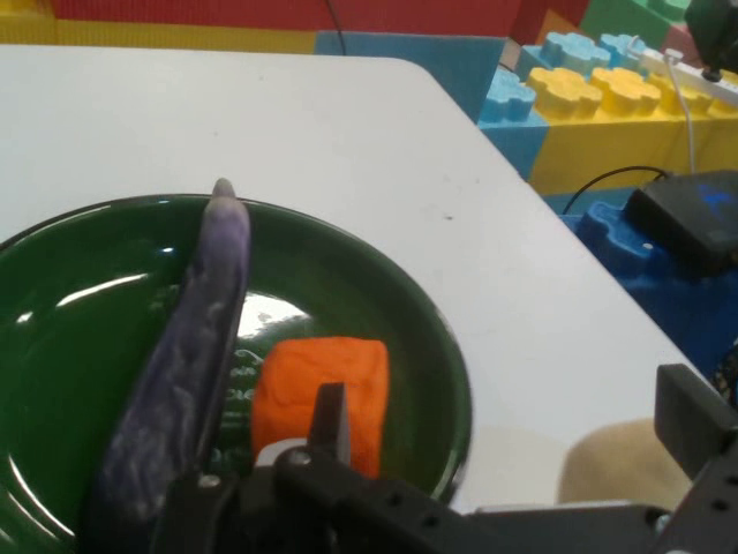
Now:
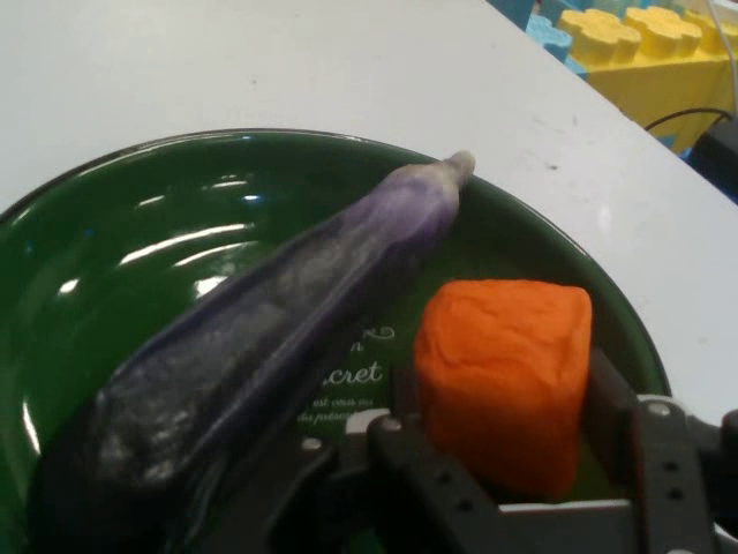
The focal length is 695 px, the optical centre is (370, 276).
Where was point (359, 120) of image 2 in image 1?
[296, 171]
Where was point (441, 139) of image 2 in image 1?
[361, 189]
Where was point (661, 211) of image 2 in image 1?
[529, 258]
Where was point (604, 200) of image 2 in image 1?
[484, 247]
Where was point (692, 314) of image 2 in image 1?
[529, 339]
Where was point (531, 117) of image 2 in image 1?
[441, 175]
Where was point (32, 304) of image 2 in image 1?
out of view
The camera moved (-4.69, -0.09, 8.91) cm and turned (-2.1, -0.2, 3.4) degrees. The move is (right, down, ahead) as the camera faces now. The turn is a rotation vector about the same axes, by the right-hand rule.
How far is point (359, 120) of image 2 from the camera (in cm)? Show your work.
Match in image 1: (296, 171)
Lens distortion: small
With the camera's turn undone = (296, 171) rotated by (2.1, 0.2, -3.4) degrees = (291, 149)
Shift in x = 291 − 359 = -68 px
Pixels from centre = 291 − 370 = -79 px
Depth = (focal length × move right − pixels from centre × move ahead) / shift = (695 × (-4.69) − (-79) × 8.91) / (-68) = (-3259.55 − (-703.89)) / (-68) = -2555.66 / (-68) = 37.6 cm
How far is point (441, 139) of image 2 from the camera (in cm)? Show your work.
Match in image 1: (361, 189)
Lens distortion: small
With the camera's turn undone = (361, 189) rotated by (2.1, 0.2, -3.4) degrees = (357, 164)
Shift in x = 357 − 441 = -84 px
Pixels from centre = 357 − 370 = -13 px
Depth = (focal length × move right − pixels from centre × move ahead) / shift = (695 × (-4.69) − (-13) × 8.91) / (-84) = (-3259.55 − (-115.83)) / (-84) = -3143.72 / (-84) = 37.4 cm
